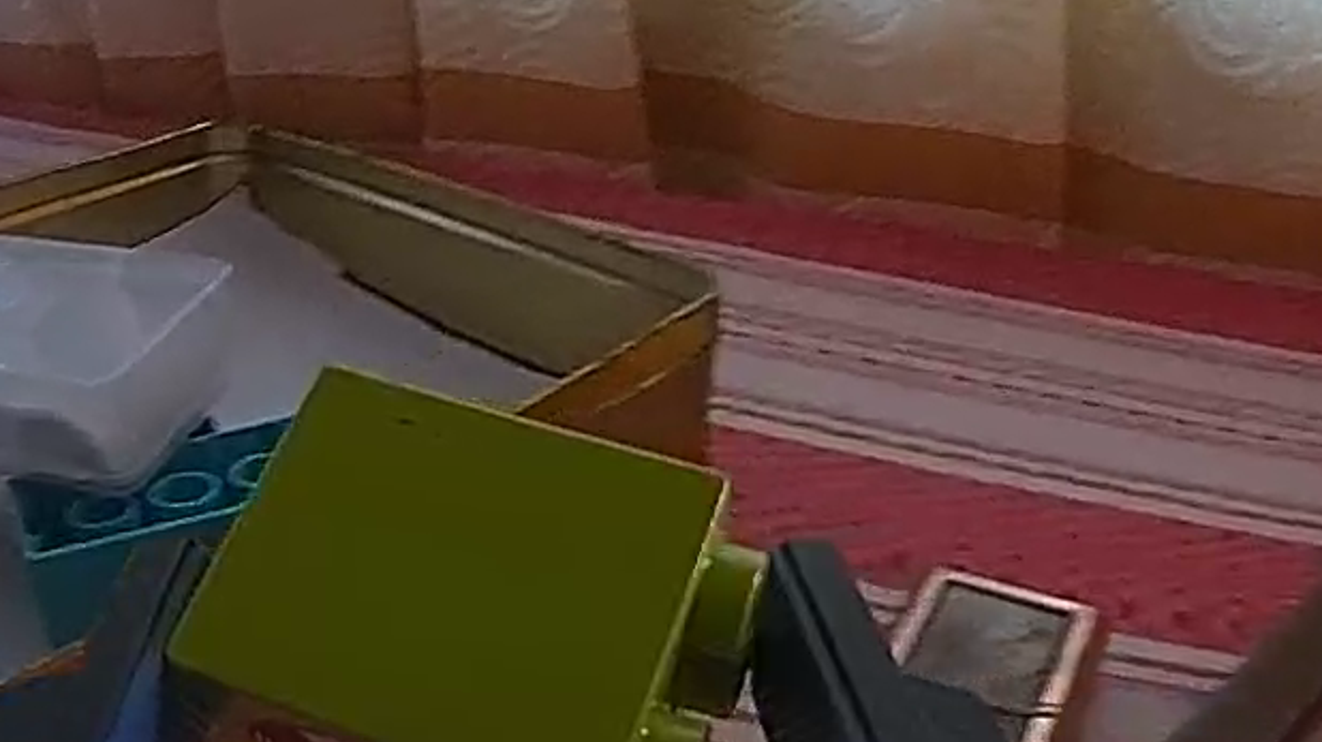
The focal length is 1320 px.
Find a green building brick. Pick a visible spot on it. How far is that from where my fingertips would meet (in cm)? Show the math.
Where the fingertips would meet: at (487, 591), depth: about 12.9 cm
Green building brick: at (467, 623), depth: about 9.9 cm
Forward = object depth - fingertip depth = 9.9 - 12.9 = -3.0 cm
Right of the fingertips: about -0.2 cm
Down from the fingertips: about -0.6 cm
Total distance = sqrt(forward^2 + right^2 + down^2) = sqrt((-3.0)^2 + (-0.2)^2 + (-0.6)^2) = 3.1 cm
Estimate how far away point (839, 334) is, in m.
0.40
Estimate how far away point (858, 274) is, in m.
0.43
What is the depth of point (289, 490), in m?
0.11
